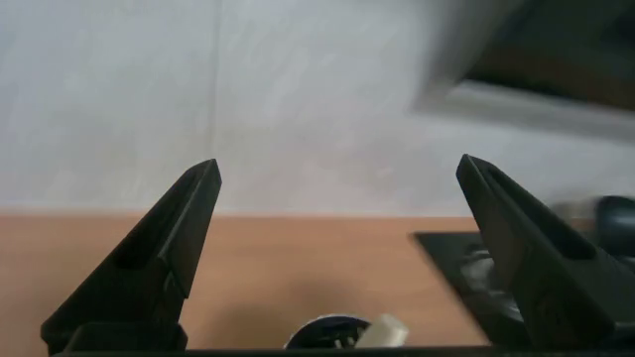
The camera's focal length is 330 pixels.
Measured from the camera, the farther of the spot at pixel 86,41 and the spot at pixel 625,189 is the spot at pixel 625,189.
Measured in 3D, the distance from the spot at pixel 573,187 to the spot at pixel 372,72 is 813 mm.
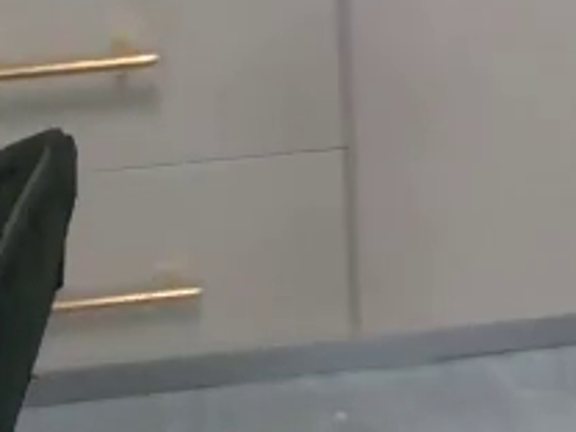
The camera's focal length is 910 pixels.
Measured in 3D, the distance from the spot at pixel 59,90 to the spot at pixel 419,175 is 303 mm.
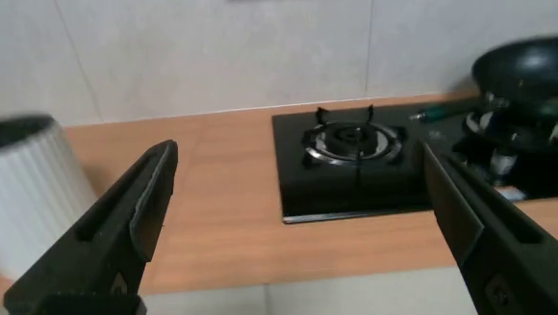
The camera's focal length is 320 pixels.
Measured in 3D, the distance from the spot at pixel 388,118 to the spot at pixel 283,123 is 278 mm.
